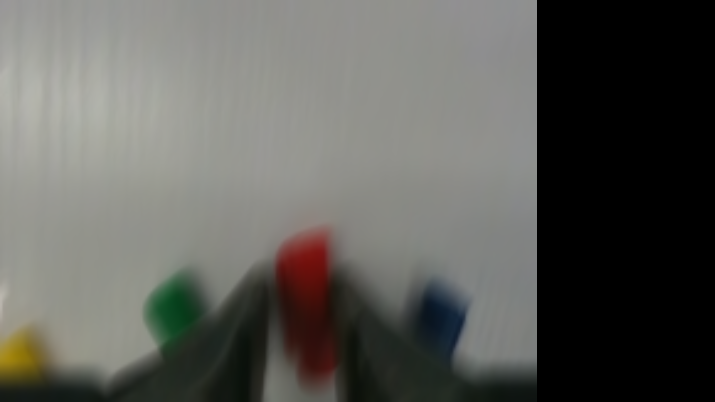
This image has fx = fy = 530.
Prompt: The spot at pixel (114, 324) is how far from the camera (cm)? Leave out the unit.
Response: 15.7

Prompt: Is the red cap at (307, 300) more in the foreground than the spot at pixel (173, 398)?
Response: No.

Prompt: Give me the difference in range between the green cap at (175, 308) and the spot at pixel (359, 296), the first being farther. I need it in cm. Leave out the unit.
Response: 2.8

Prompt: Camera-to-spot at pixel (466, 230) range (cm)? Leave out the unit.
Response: 14.4

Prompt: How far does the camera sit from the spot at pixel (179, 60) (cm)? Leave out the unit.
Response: 14.1

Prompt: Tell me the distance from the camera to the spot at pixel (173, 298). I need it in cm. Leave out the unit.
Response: 14.5

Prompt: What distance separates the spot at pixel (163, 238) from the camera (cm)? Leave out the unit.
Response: 15.1

